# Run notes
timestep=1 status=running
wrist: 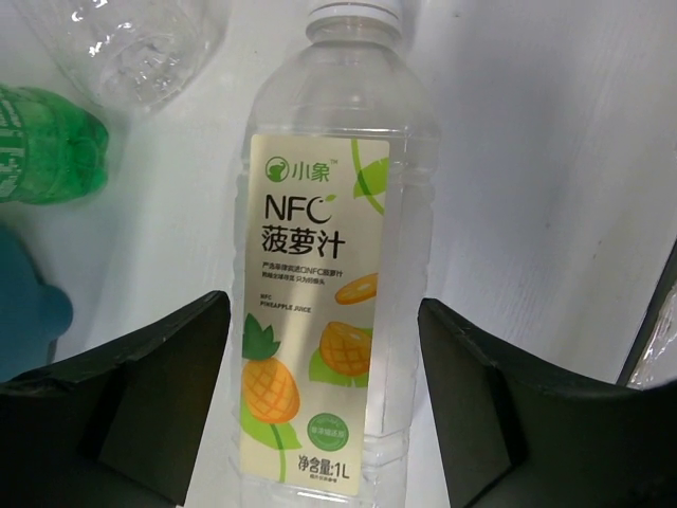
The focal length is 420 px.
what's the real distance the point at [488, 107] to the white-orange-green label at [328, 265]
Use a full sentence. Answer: In the real scene, the point at [488, 107] and the white-orange-green label at [328, 265] are separated by 5 inches, point to point.
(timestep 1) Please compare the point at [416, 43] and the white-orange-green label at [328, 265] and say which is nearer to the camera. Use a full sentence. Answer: In the depth comparison of the point at [416, 43] and the white-orange-green label at [328, 265], the closer one is the white-orange-green label at [328, 265].
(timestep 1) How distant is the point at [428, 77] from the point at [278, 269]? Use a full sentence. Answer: The vector from the point at [278, 269] to the point at [428, 77] has a length of 5 inches.
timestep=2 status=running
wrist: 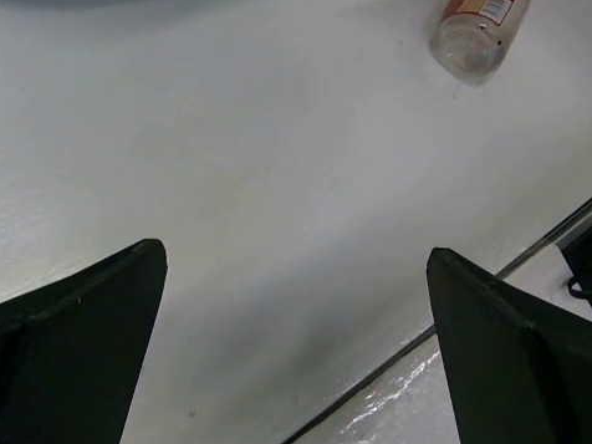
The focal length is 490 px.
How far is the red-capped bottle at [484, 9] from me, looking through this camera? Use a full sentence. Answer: Seen from the camera, the red-capped bottle at [484, 9] lies at a depth of 14 inches.
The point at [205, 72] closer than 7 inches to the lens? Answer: no
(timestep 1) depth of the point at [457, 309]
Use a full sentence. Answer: The point at [457, 309] has a depth from the camera of 9 inches.
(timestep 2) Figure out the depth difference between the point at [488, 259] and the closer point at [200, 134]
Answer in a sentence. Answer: The distance from the camera to the point at [488, 259] minus the distance to the point at [200, 134] comes out to 2 inches.
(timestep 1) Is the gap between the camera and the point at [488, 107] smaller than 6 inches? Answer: no
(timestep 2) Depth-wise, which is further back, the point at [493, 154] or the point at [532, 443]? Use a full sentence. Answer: Of the point at [493, 154] and the point at [532, 443], the one sitting further away is the point at [493, 154].
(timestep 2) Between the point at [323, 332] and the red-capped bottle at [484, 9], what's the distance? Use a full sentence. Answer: The vector from the point at [323, 332] to the red-capped bottle at [484, 9] has a length of 10 inches.
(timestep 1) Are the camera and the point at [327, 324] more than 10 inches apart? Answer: no
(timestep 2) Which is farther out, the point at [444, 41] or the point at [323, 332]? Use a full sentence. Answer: Between the point at [444, 41] and the point at [323, 332], the object deeper in the scene is the point at [444, 41].
